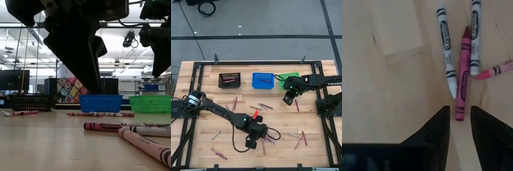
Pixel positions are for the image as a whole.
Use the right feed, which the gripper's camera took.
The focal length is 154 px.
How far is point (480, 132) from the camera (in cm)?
8.4
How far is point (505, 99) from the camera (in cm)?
15.2
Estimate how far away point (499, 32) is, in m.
0.15
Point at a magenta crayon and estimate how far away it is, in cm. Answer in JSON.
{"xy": [461, 76], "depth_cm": 14.8}
